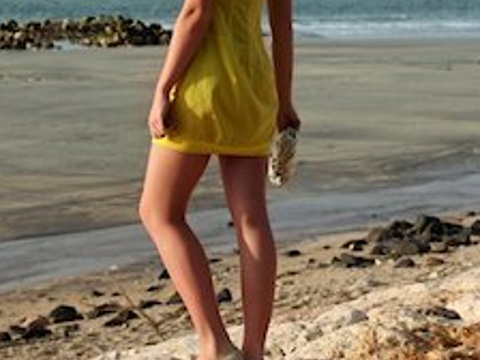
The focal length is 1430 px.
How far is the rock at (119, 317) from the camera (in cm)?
848.4
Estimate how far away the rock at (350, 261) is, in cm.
995.3
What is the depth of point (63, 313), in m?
8.508
